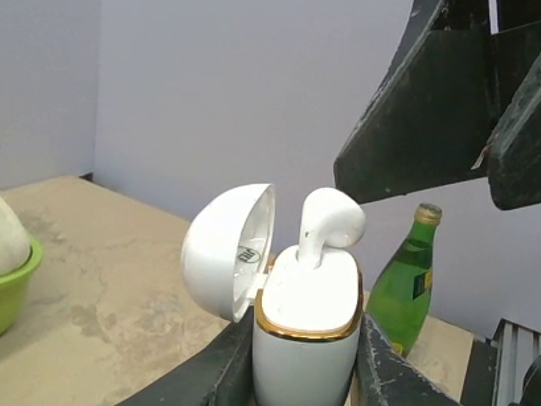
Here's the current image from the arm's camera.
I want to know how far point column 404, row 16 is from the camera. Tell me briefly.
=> Relative to the camera, point column 404, row 16 sits at a depth of 66.0 cm.
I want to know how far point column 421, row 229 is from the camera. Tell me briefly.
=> Relative to the camera, point column 421, row 229 sits at a depth of 52.8 cm.
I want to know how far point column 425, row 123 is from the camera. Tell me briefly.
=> Relative to the camera, point column 425, row 123 sits at a depth of 15.9 cm.
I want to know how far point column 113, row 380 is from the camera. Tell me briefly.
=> Relative to the camera, point column 113, row 380 sits at a depth of 48.1 cm.
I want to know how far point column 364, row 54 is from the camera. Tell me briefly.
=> Relative to the camera, point column 364, row 54 sits at a depth of 69.4 cm.
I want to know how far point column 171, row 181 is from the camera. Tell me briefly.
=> Relative to the camera, point column 171, row 181 sits at a depth of 89.9 cm.
